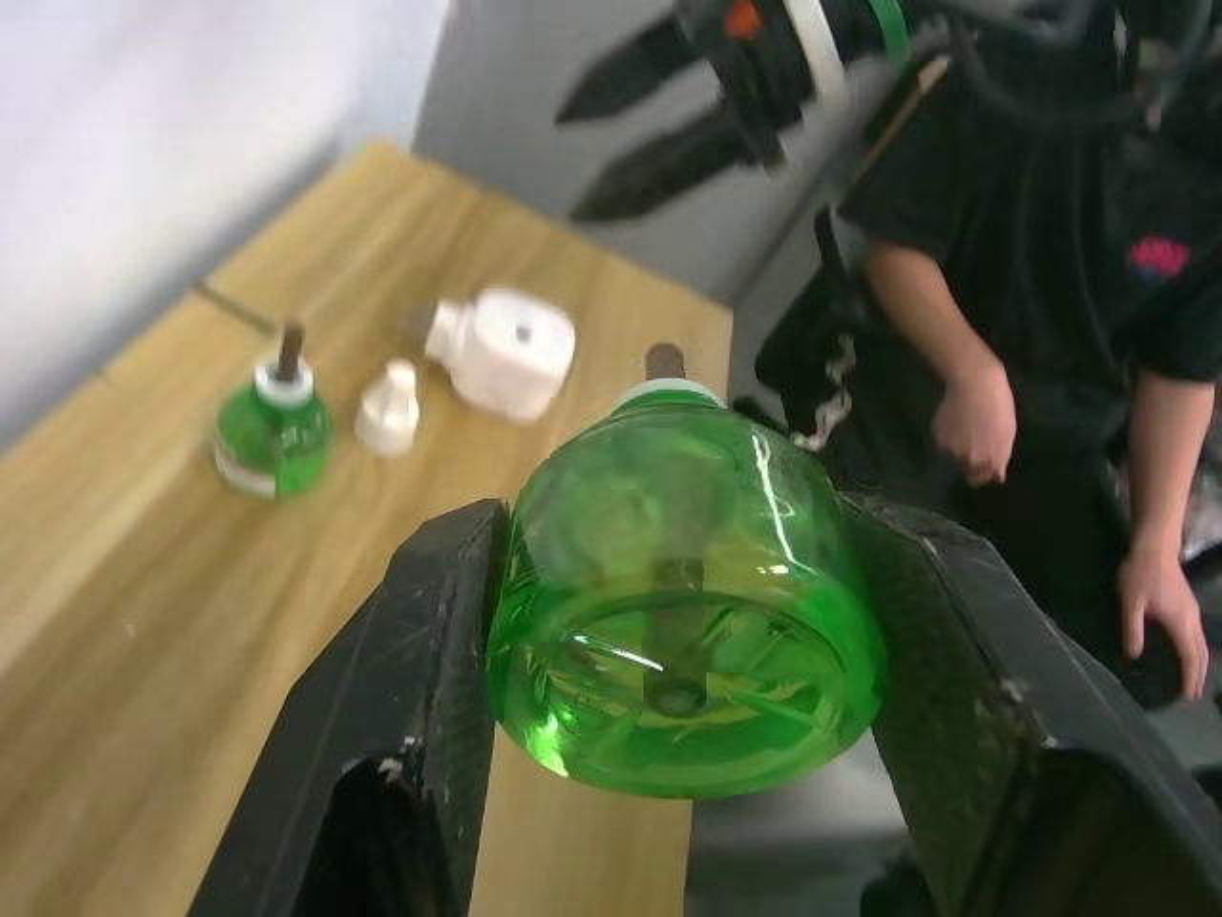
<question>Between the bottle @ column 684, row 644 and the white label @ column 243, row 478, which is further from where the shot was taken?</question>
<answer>The white label</answer>
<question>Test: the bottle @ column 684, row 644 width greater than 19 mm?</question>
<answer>Yep</answer>
